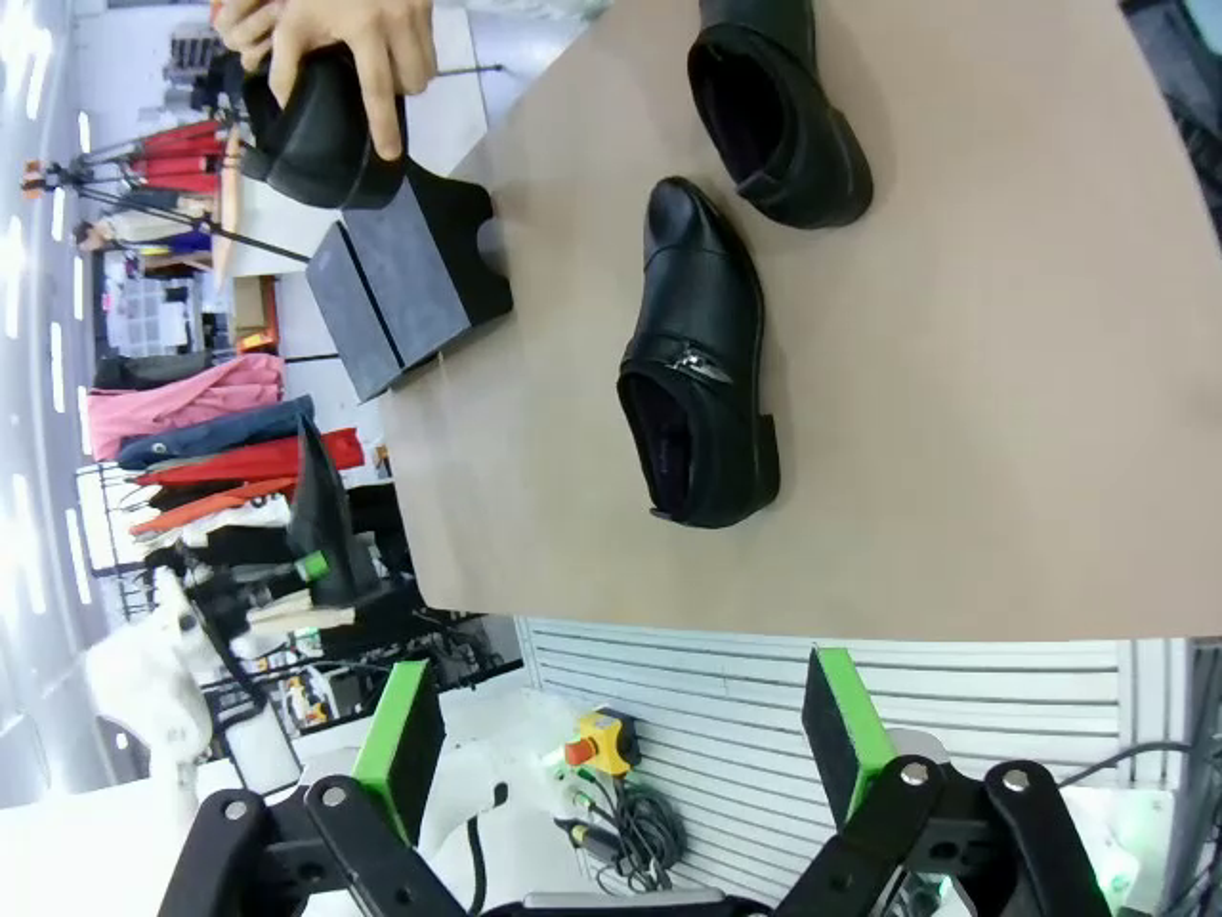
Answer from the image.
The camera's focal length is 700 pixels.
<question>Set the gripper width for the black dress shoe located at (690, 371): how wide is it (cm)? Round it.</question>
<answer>10 centimeters</answer>
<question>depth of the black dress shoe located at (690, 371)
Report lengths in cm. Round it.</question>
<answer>47 centimeters</answer>
